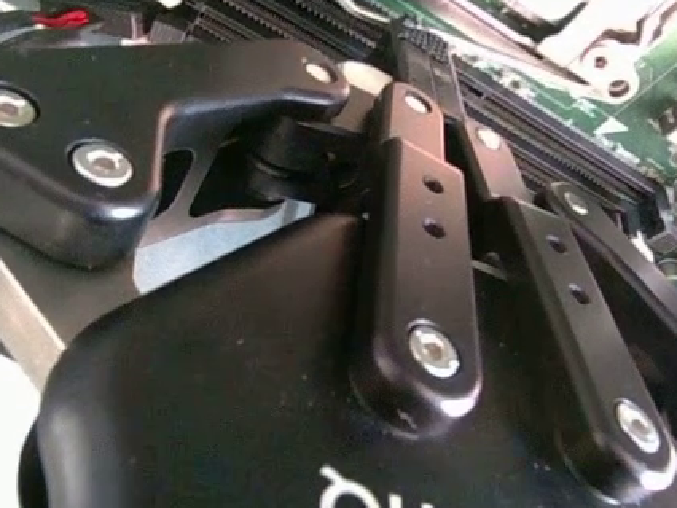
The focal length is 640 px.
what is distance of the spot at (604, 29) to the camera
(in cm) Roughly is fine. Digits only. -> 14
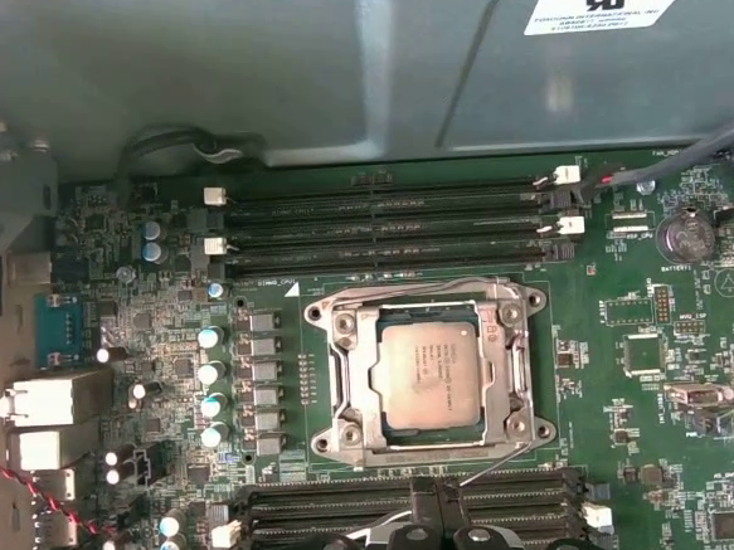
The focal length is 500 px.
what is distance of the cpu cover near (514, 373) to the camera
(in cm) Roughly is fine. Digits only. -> 21
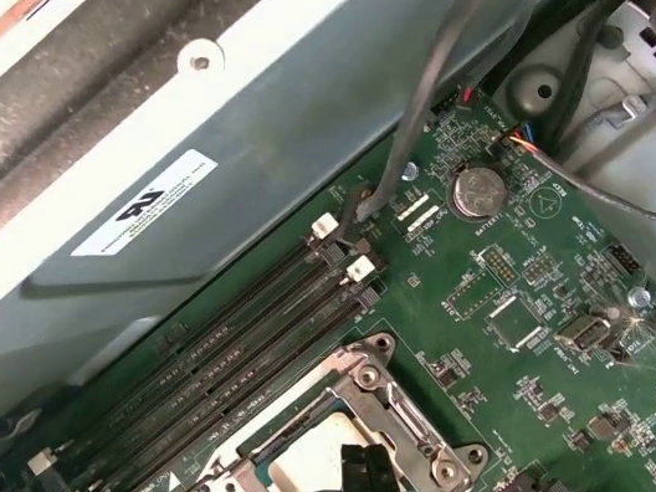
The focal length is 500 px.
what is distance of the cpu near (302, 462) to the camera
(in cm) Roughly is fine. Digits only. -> 19
